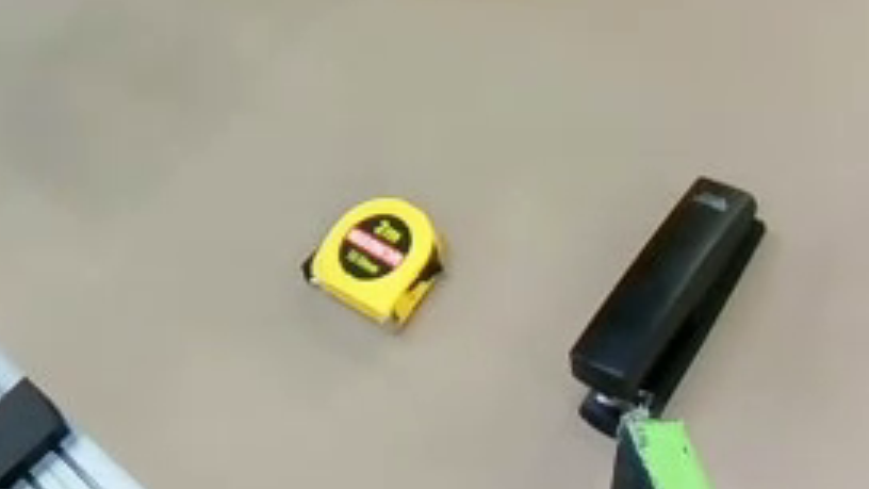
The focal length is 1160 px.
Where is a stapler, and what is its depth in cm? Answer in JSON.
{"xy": [666, 289], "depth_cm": 46.4}
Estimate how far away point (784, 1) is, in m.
0.57
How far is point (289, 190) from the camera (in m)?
0.65
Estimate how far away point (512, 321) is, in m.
0.54
